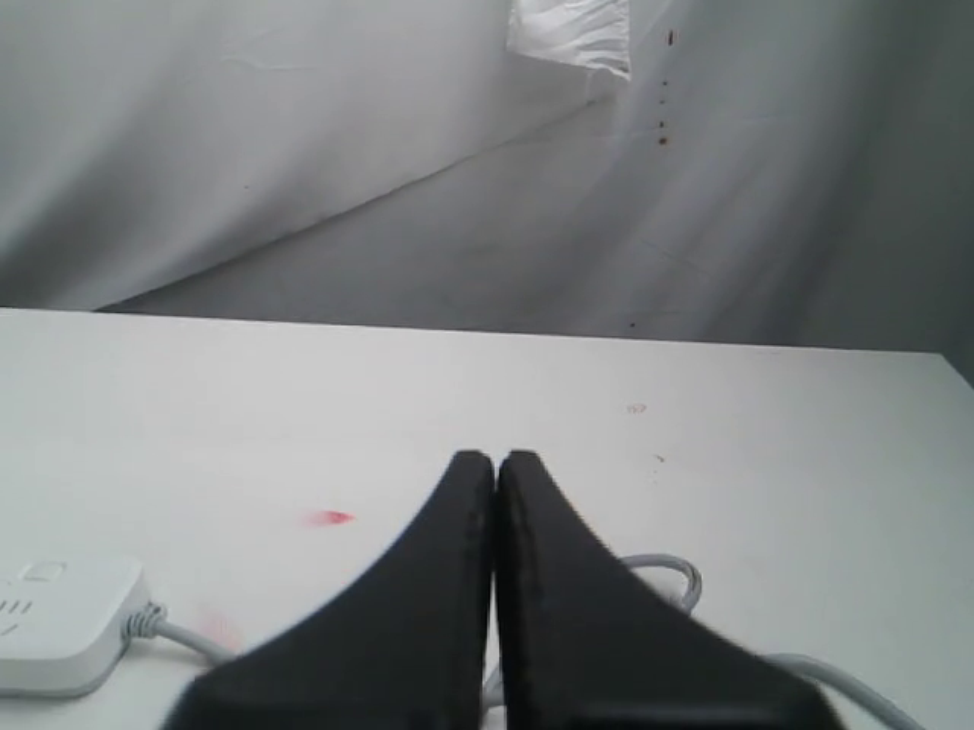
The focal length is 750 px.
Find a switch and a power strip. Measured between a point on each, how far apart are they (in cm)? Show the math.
Switch: at (49, 571), depth ≈ 38.2 cm
Power strip: at (66, 609), depth ≈ 36.0 cm
Offset across the image ≈ 2.4 cm
Depth offset = 38.2 − 36.0 = 2.2 cm
Total distance = √(offset across the image² + depth offset²) = √(2.4² + 2.2²) = 3.3 cm
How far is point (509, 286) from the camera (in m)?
0.941
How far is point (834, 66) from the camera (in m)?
0.812
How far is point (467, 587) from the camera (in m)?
0.076
